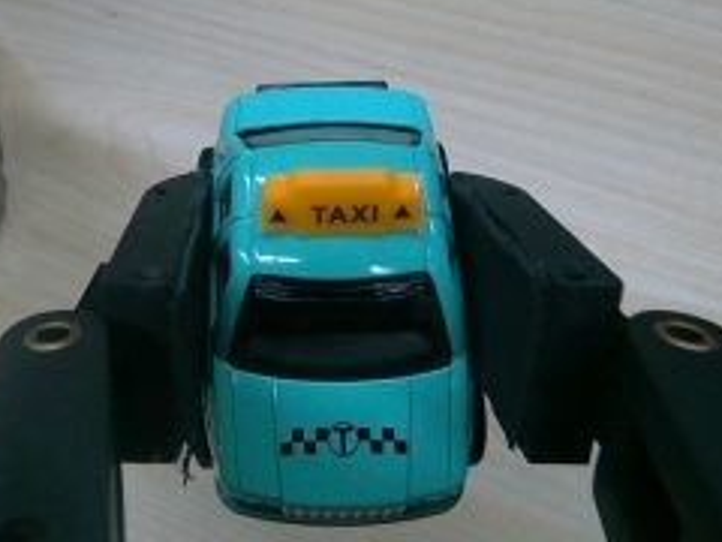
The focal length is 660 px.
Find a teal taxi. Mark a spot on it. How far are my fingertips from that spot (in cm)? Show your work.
Where the fingertips would meet: pixel (324, 218), depth ≈ 11.2 cm
Teal taxi: pixel (338, 317), depth ≈ 7.8 cm
Forward = object depth − fingertip depth = 7.8 − 11.2 = -3.4 cm
Right of the fingertips ≈ -0.1 cm
Down from the fingertips ≈ 1.0 cm
Distance = √(forward² + right² + down²) = √((-3.4)² + (-0.1)² + 1.0²) = 3.5 cm
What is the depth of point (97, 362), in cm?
6.3
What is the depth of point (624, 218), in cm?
20.3
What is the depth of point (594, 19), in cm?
24.0
